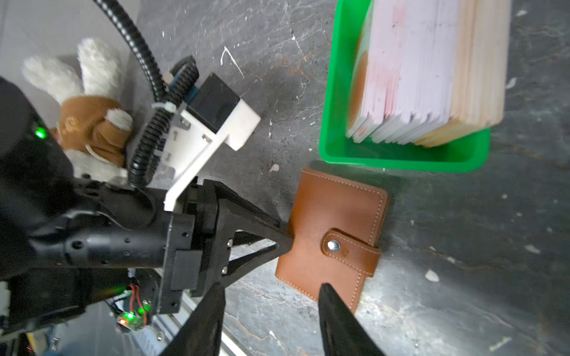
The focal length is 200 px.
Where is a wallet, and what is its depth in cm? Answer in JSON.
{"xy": [339, 208], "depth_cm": 16.8}
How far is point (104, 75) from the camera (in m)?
0.398
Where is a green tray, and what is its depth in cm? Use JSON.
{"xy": [460, 156], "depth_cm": 12.4}
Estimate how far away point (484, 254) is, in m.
0.133
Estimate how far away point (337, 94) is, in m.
0.163
